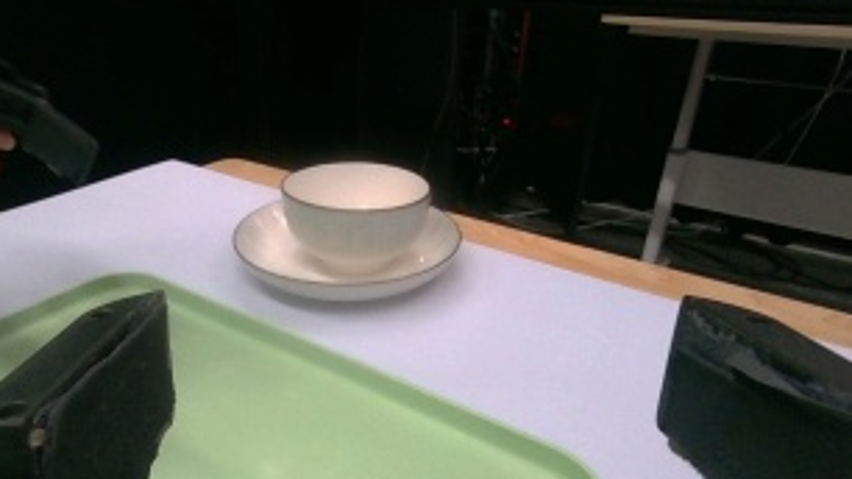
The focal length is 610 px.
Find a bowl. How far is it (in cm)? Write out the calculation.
Location: (338, 213)
Endpoints: (288, 218), (424, 218)
Apparent size = 424 − 288 = 136 px
Actual size ≈ 9.9 cm
Depth = focal length × actual size ÷ apparent size = 610 × 9.9 ÷ 136 = 44.4 cm
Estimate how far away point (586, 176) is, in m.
2.188
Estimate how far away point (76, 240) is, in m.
0.546
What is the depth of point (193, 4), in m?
1.368
